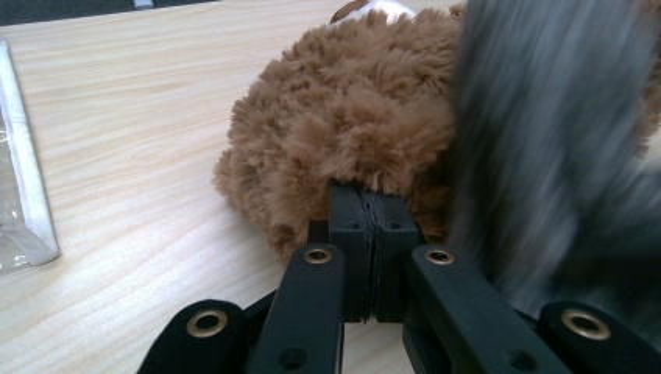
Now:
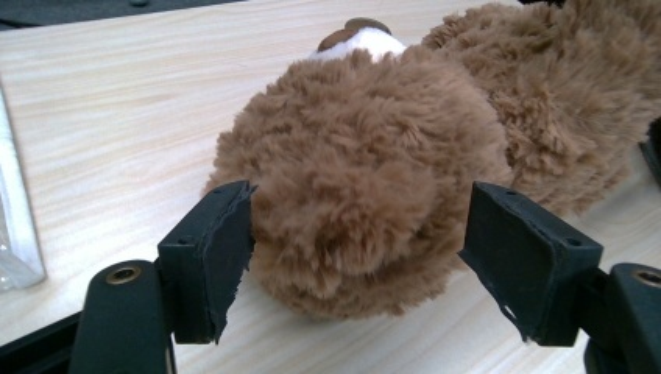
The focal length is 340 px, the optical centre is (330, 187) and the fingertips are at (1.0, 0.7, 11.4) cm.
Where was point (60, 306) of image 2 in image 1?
[74, 282]
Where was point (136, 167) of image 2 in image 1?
[148, 151]
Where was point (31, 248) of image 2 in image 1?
[46, 226]
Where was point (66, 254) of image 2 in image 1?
[79, 233]
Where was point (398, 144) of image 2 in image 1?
[418, 92]
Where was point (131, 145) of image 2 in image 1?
[143, 130]
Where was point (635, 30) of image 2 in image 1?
out of view
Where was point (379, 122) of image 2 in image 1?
[399, 71]
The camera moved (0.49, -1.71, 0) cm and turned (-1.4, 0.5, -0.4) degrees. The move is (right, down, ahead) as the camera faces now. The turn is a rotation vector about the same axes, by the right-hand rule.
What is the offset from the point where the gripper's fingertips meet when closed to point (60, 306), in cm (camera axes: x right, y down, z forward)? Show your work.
In image 1: (74, 282)
Lens distortion: small
Without the rotation = (74, 282) rotated by (1.4, -0.5, 0.4) degrees = (70, 272)
Shift in y = 272 - 306 = -34 px
Pixels from centre = 272 - 187 = 85 px
Depth = (focal length · move down - pixels from centre · move ahead) / shift = (340 · (-1.71) - 85 · 0) / (-34) = (-581.4 - 0) / (-34) = -581.4 / (-34) = 17.1 cm
Right of the camera ≈ -13.8 cm
Down from the camera ≈ 6.1 cm
From the fingertips = (right, down, depth) - fingertips = (-13.8, 6.1, 17.1) - (1.0, 0.7, 11.4) = (-14.8, 5.4, 5.7) cm
Between the fingers? no
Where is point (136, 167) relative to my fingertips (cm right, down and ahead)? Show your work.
In image 1: (148, 151)
Lens distortion: small
Without the rotation = (148, 151) rotated by (1.4, -0.5, 0.4) degrees = (144, 141)
Shift in y = 141 - 167 = -26 px
Pixels from centre = 141 - 187 = -46 px
Depth = (focal length · move down - pixels from centre · move ahead) / shift = (340 · (-1.71) - (-46) · 0) / (-26) = (-581.4 - 0) / (-26) = -581.4 / (-26) = 22.4 cm
Right of the camera ≈ -13.0 cm
Down from the camera ≈ -1.3 cm
From the fingertips = (right, down, depth) - fingertips = (-13.0, -1.3, 22.4) - (1.0, 0.7, 11.4) = (-14.0, -2.0, 11.0) cm
Between the fingers? no
